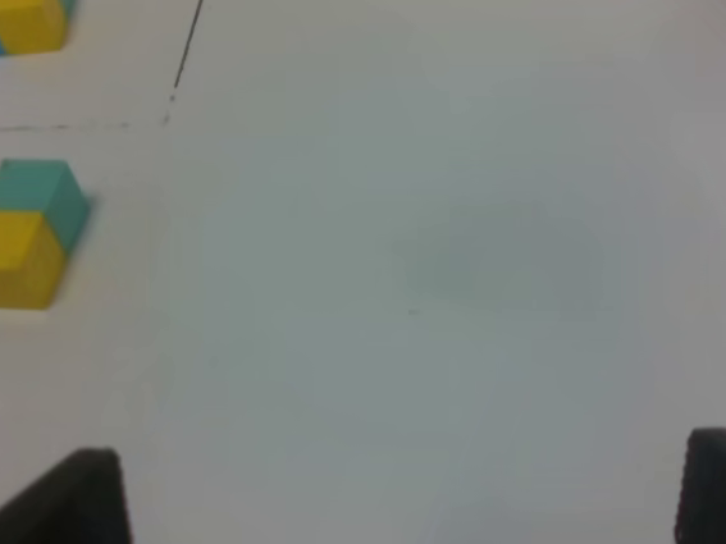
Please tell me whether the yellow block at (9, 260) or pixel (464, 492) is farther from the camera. I'd go with the yellow block at (9, 260).
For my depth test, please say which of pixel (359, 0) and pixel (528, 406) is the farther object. Pixel (359, 0) lies farther out.
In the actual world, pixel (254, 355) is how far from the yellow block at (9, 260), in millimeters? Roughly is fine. Somewhere around 120 millimetres.
